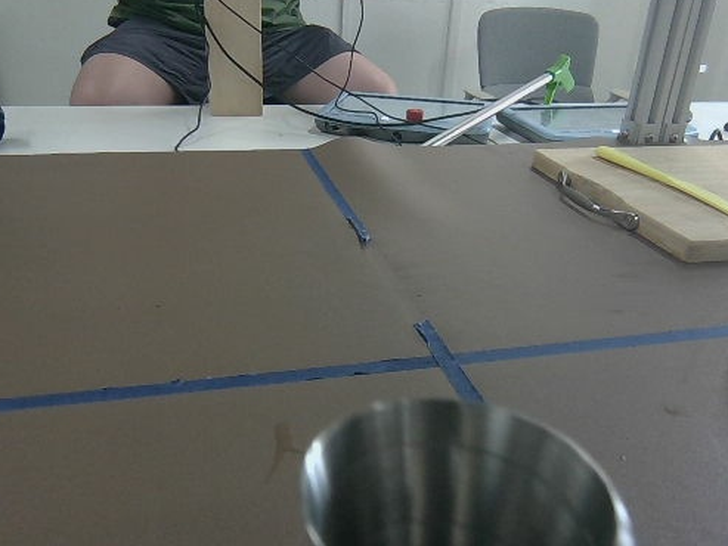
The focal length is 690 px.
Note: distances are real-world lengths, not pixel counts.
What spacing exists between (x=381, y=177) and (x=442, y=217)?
0.351 ft

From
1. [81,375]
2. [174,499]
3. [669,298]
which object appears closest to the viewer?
[174,499]

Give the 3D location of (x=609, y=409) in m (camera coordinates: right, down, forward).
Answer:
(0.115, 0.064, 0.323)

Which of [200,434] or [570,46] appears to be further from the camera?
[570,46]

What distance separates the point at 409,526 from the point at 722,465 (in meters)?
0.167

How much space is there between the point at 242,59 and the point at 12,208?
0.776m

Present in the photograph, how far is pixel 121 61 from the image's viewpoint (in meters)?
1.383

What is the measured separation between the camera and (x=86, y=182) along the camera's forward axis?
1.888 feet

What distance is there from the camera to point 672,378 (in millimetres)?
350

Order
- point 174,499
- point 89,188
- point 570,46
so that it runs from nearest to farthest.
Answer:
point 174,499, point 89,188, point 570,46

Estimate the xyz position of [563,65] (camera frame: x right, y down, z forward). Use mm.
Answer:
(383, -399, 1337)

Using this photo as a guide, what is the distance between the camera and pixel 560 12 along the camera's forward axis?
235.4cm

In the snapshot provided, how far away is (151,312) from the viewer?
385 mm

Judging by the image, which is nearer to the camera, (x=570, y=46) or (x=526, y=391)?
(x=526, y=391)

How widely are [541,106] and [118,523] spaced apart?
1.221 metres

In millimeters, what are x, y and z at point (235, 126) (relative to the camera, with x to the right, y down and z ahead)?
(-222, -254, 1192)

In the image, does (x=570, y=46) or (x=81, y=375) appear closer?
(x=81, y=375)

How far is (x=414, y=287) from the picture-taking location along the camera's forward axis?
42.9 cm

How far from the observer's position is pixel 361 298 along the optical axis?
0.411 metres

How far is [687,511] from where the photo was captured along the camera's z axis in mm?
265

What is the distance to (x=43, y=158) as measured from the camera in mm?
629

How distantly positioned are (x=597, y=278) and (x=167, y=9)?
4.554ft

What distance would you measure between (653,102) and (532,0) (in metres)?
2.167
